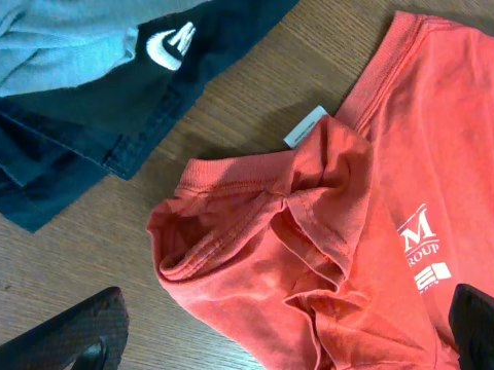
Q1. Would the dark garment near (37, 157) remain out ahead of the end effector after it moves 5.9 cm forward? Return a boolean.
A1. true

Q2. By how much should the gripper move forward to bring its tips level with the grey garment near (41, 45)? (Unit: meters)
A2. The approach-axis offset between the TCP and the grey garment near (41, 45) is 0.052 m.

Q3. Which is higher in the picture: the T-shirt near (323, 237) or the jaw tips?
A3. In the picture, the T-shirt near (323, 237) appears higher than the jaw tips.

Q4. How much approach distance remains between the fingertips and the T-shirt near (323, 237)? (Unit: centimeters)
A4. Along where the gripper points, the separation between its tips and the T-shirt near (323, 237) is 8.4 cm.

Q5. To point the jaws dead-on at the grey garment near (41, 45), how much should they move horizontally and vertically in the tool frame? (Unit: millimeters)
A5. Aligning the claw with the grey garment near (41, 45) in the gripper's frame takes 85 mm to the left and 65 mm up.

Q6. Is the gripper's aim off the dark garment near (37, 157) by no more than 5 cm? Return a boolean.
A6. false

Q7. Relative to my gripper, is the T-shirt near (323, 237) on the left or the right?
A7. To center on the T-shirt near (323, 237), the arm must translate right.

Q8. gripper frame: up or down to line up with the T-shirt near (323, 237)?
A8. In the gripper's own frame, the vertical direction toward the T-shirt near (323, 237) is down.

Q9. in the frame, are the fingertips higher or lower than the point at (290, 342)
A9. In the frame, the fingertips appear higher than the point at (290, 342).

